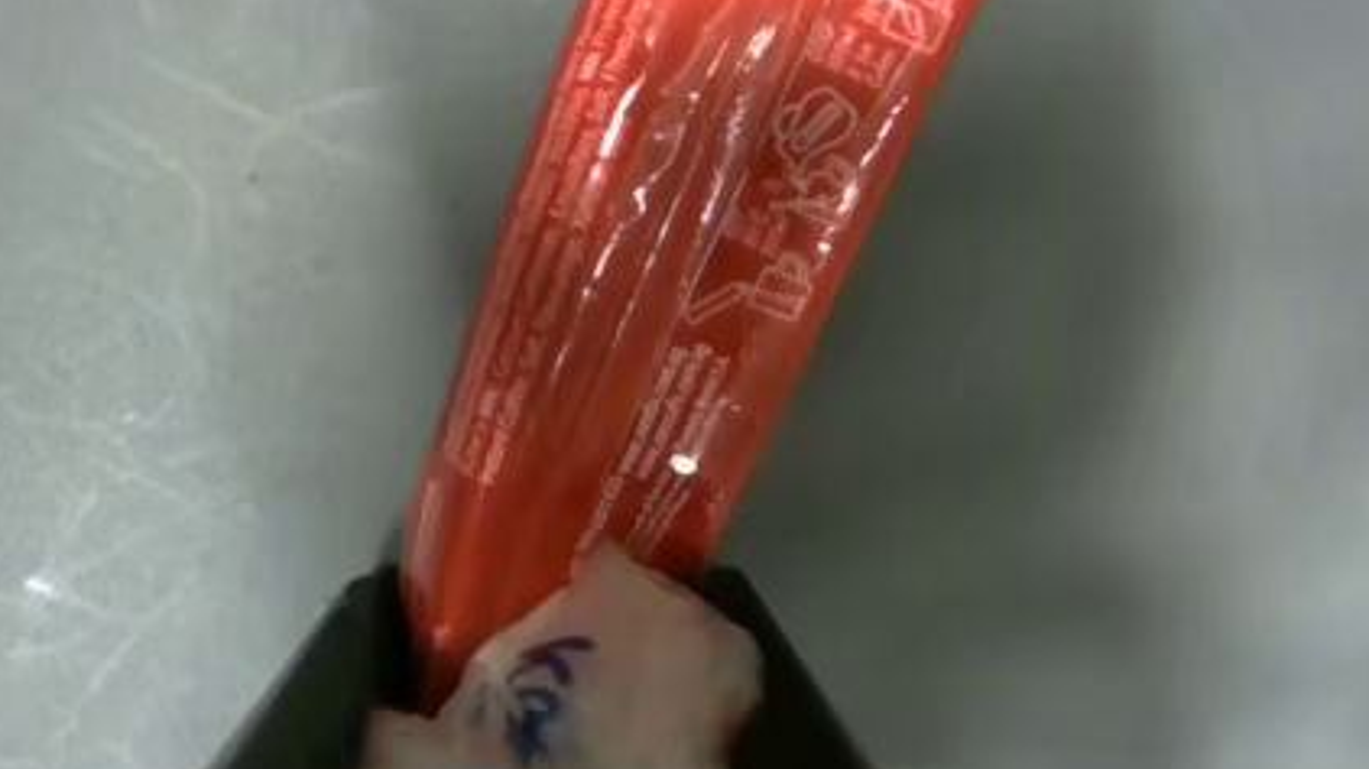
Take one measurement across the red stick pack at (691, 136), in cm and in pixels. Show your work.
True size: about 2.6 cm
Opposite edges: (558, 68), (867, 225)
Apparent size = sqrt((867 - 558)^2 + (225 - 68)^2) = 347 px
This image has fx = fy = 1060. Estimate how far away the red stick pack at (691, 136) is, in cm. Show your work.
Depth = focal length * true size / apparent size = 1060 * 2.6 / 347 = 7.9 cm
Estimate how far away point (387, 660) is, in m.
0.08
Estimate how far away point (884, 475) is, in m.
0.10
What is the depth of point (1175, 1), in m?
0.09
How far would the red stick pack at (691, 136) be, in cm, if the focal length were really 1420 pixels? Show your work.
Depth = focal length * true size / apparent size = 1420 * 2.6 / 347 = 10.6 cm
